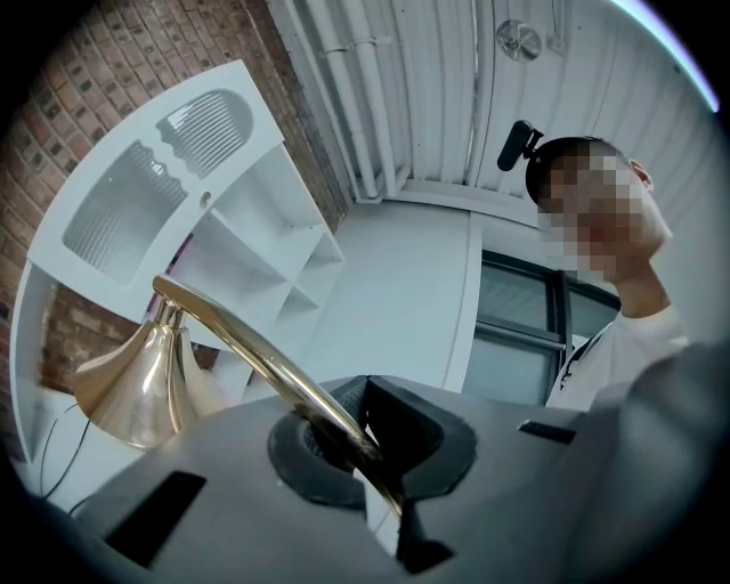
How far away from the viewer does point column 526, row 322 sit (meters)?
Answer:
I'd say 1.155 m.
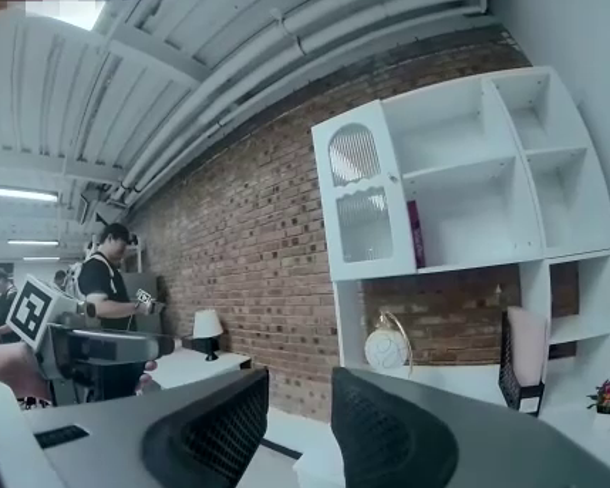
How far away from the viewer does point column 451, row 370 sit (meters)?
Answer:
I'd say 0.712 m.
